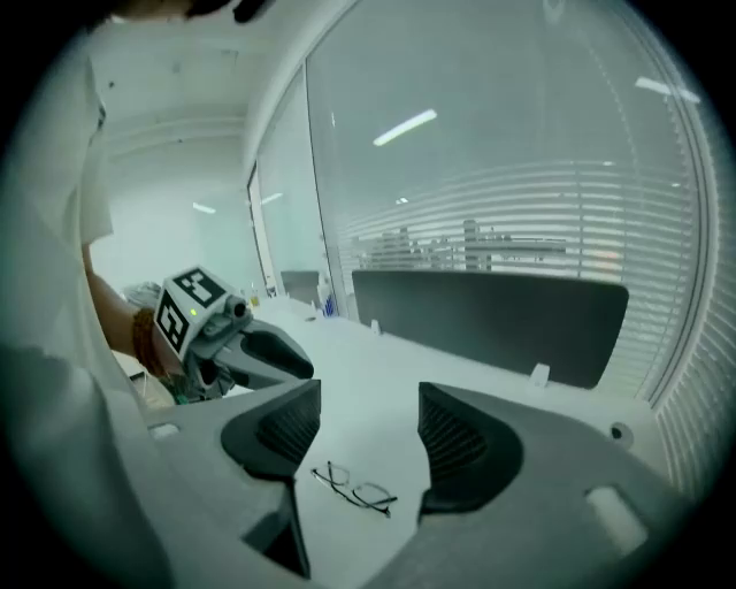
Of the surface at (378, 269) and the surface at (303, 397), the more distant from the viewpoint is the surface at (378, 269).
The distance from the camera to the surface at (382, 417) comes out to 12.9 inches.
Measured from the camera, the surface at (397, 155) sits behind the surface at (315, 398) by 14.0 inches.
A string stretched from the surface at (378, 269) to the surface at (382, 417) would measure 17.6 inches.
